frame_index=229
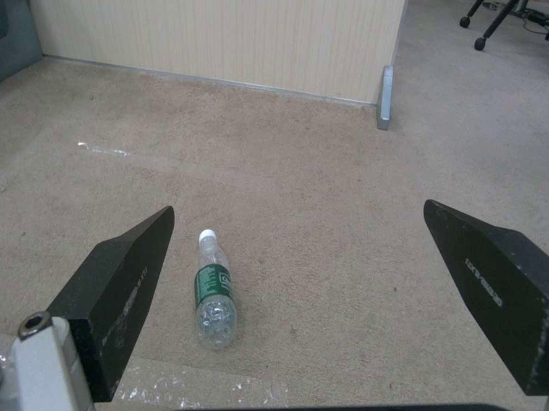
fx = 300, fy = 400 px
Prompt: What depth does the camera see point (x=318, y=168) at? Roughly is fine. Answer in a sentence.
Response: Its depth is about 0.80 meters.

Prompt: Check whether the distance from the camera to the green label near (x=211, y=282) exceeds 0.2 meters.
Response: Yes

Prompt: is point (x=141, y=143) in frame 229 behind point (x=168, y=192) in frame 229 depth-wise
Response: Yes

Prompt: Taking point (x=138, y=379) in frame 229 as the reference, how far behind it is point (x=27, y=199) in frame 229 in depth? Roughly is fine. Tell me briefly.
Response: Close to 0.22 meters.

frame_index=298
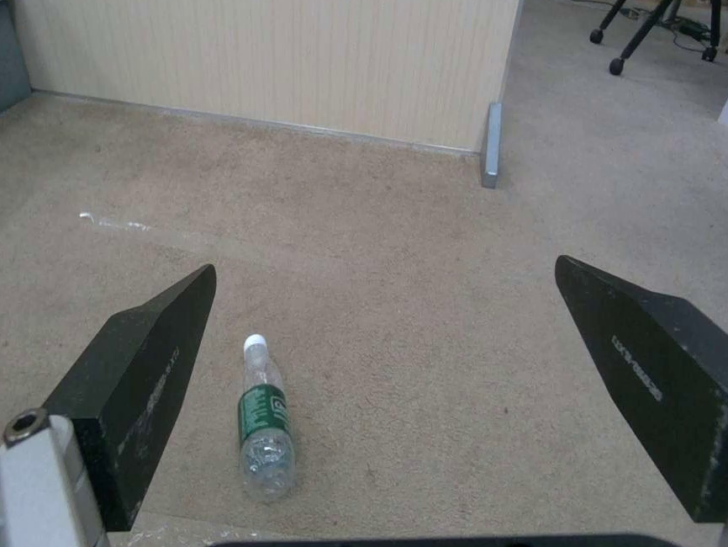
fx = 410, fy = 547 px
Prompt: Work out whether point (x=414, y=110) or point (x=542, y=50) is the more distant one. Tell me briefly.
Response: Point (x=542, y=50).

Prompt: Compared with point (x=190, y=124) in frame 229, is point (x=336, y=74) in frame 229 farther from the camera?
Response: Yes

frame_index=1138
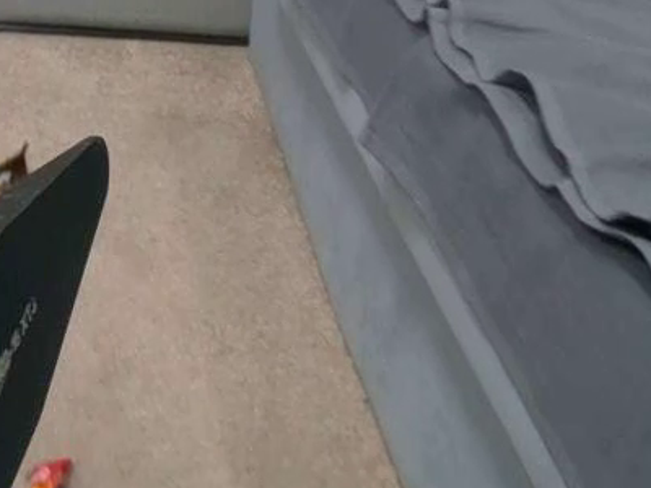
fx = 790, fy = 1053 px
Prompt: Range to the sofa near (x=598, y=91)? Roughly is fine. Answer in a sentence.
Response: The sofa near (x=598, y=91) sits about 0.43 meters away.

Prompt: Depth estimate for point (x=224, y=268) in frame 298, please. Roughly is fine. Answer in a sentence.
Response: I'd estimate 0.71 meters.

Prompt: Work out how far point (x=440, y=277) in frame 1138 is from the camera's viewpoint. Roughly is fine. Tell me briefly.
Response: 0.49 meters, roughly.

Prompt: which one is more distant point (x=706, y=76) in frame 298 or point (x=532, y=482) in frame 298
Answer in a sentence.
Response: That would be point (x=706, y=76) in frame 298.

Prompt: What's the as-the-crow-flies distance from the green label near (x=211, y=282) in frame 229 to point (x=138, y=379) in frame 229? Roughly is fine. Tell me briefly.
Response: Approximately 0.14 meters.

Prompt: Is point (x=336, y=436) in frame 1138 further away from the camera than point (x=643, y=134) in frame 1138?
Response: Yes

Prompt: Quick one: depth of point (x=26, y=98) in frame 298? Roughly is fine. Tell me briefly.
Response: About 1.03 meters from the camera.

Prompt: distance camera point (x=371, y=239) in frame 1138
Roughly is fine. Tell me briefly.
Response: Close to 0.68 meters.

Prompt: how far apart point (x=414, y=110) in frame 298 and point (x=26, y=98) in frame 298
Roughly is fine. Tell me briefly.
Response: Looks like 1.02 meters.

